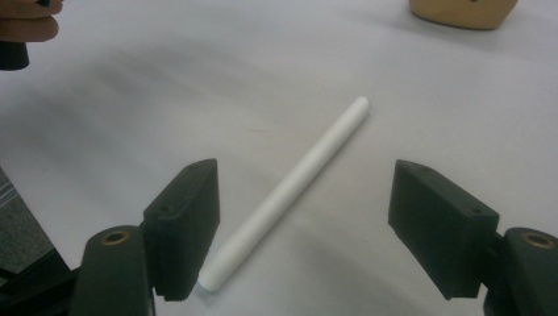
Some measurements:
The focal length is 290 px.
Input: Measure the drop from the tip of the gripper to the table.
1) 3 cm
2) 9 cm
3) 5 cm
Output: 3
